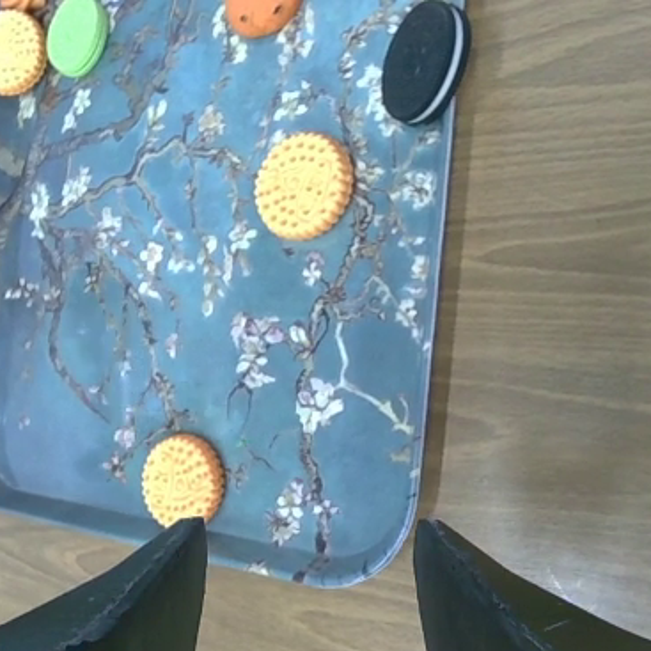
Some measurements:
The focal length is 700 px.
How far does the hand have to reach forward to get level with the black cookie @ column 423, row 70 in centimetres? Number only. 20.3
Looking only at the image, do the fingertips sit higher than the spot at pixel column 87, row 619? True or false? true
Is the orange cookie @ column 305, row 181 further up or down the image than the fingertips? up
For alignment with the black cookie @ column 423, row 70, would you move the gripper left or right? right
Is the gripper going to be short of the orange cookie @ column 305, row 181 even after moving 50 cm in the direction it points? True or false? false
